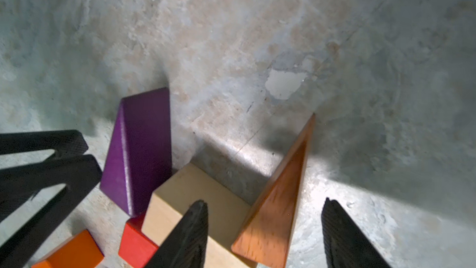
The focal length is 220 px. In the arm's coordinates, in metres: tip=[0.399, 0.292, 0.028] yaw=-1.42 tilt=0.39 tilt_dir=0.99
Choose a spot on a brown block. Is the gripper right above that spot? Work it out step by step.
Brown block: pixel (261, 243)
Where the gripper would land: (263, 229)
Error right in the image ≈ -0.001 m
Error up in the image ≈ -0.007 m
Image right, in the arm's axes = (cos(yaw), sin(yaw)) = (cos(-1.42), sin(-1.42)) = (0.150, -0.989)
Image up, in the arm's axes = (-sin(yaw), cos(yaw)) = (0.989, 0.150)
Move = error right × image right + error up × image up = -0.001 × (0.150, -0.989) + (-0.007) × (0.989, 0.150) = (-0.007, 0.000) m
Goal = tip + move = (0.399, 0.292) + (-0.007, 0.000) = (0.392, 0.292) m
Distance to move = √((-0.007)² + 0.000²) = 0.007 m
Lined up (within 0.02 m)? 0.007 < 0.02, so yes
